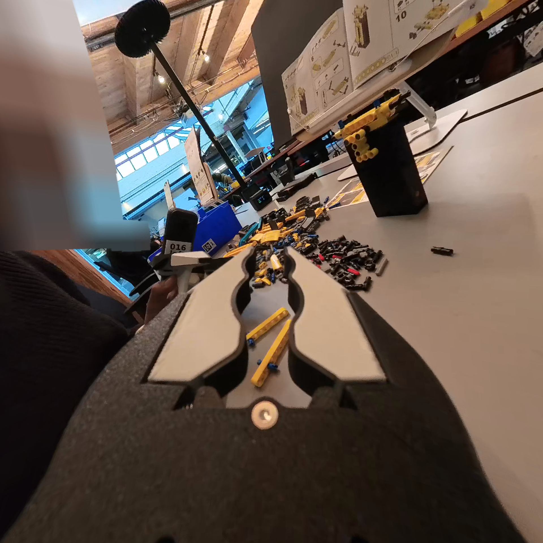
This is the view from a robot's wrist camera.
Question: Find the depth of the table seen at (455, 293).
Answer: Estimated at 6.3 inches.

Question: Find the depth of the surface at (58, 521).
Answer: Estimated at 1.5 inches.

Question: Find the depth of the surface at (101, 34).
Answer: Estimated at 117.5 inches.

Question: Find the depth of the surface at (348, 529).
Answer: Estimated at 1.5 inches.

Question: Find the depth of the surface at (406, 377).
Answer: Estimated at 2.5 inches.

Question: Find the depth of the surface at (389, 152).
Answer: Estimated at 9.4 inches.

